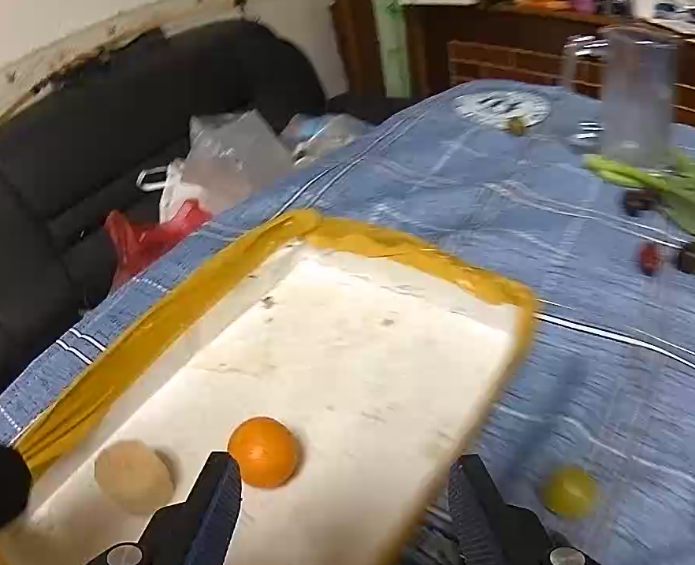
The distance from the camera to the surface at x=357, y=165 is 48.5 cm.
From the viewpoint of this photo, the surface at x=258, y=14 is 138.8 cm away.
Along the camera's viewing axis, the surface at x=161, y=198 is 99.7 cm out.
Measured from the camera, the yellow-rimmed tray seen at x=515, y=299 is 26.3 cm away.
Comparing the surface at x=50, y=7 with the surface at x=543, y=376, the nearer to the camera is the surface at x=543, y=376.
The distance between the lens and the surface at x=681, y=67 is 79.2 cm.
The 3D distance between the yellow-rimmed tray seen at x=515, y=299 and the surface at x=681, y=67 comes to 95.7 cm.
